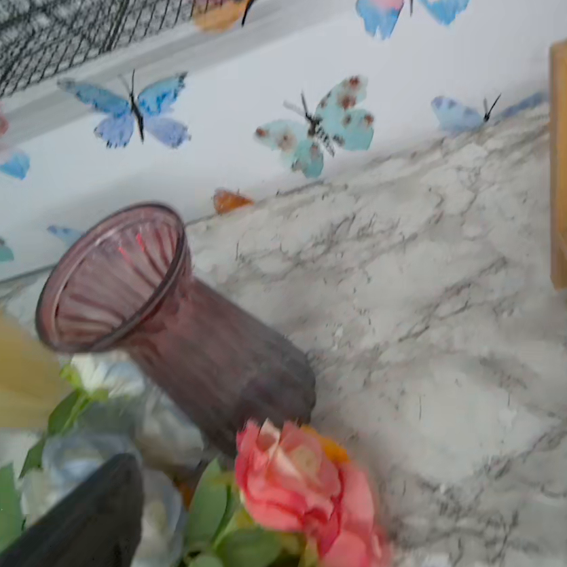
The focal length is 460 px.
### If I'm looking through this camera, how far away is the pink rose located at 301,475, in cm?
approximately 28.4 cm

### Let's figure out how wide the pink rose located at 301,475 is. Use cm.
approximately 7.0 cm

